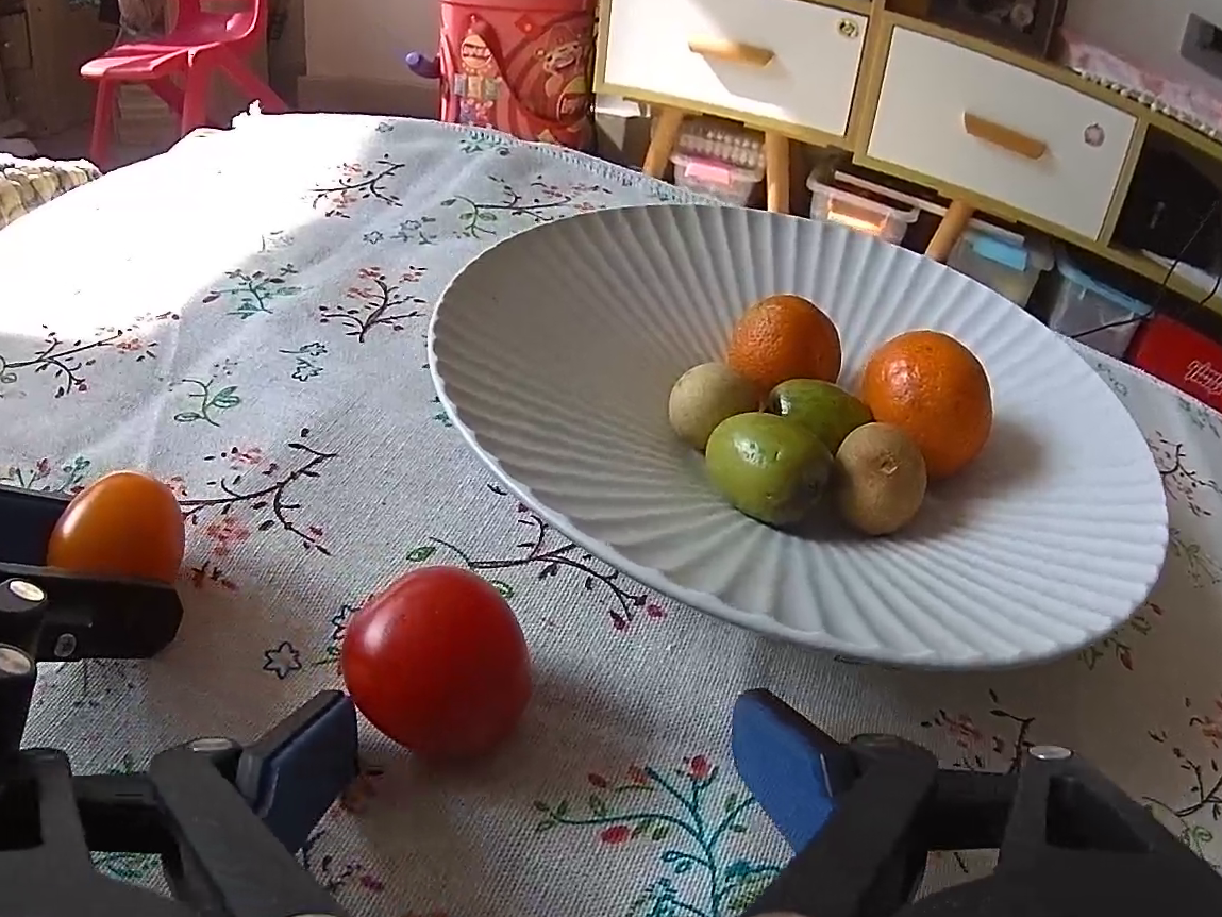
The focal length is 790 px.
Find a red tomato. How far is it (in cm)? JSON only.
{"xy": [437, 662], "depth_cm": 14.5}
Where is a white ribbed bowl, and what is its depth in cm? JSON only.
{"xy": [552, 351], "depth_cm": 22.5}
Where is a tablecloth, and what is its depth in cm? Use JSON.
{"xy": [212, 330], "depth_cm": 26.6}
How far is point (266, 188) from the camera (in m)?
0.353
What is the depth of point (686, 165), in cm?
112.9
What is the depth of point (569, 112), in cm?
116.9
